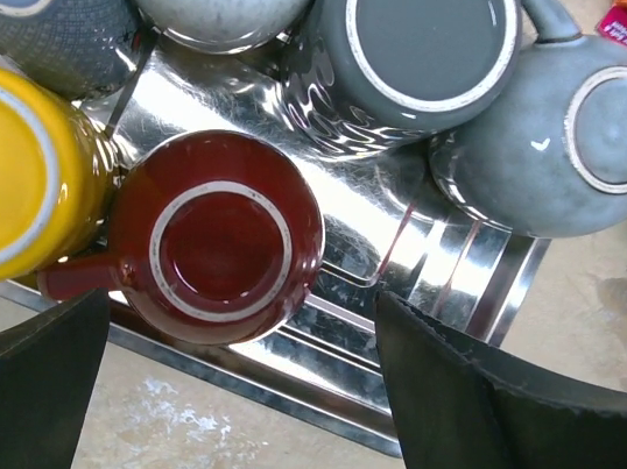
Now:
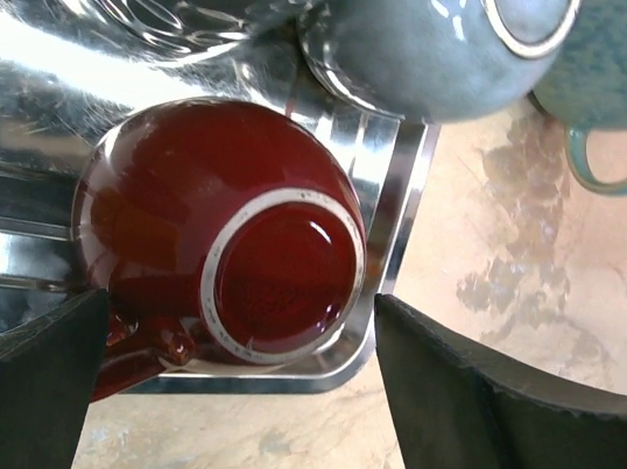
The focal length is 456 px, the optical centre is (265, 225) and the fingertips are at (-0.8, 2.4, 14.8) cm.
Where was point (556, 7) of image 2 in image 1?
out of view
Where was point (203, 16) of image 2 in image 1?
[353, 131]
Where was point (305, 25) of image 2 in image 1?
[435, 146]
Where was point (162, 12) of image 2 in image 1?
[329, 124]
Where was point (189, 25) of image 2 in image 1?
[344, 135]
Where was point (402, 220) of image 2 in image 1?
[499, 321]
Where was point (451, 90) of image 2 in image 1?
[537, 208]
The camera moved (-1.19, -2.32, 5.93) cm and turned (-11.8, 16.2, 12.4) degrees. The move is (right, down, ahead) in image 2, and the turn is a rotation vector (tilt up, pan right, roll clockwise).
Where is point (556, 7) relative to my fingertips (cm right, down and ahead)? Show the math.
Same point in image 1: out of view, so can't triangulate
Estimated depth ≈ 15.5 cm
Right of the camera ≈ 10.1 cm
Down from the camera ≈ -7.5 cm
Offset = (right, down, depth) − fingertips = (10.1, -7.5, 15.5) − (-0.8, 2.4, 14.8) = (10.9, -9.9, 0.7) cm
Between the fingers? no
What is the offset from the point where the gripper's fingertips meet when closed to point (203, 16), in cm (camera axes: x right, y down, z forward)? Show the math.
Same point in image 1: (353, 131)
Lens distortion: small, but the parallax is too slight for a reliable depth
Estimated depth ≈ 13.7 cm
Right of the camera = (x − centre x) × depth ÷ focal length = (203 − 265) × 13.7 ÷ 456 = -1.9 cm
Down from the camera = (y − centre y) × depth ÷ focal length = (16 − 225) × 13.7 ÷ 456 = -6.3 cm
Offset = (right, down, depth) − fingertips = (-1.9, -6.3, 13.7) − (-0.8, 2.4, 14.8) = (-1.1, -8.7, -1.1) cm
Between the fingers? no
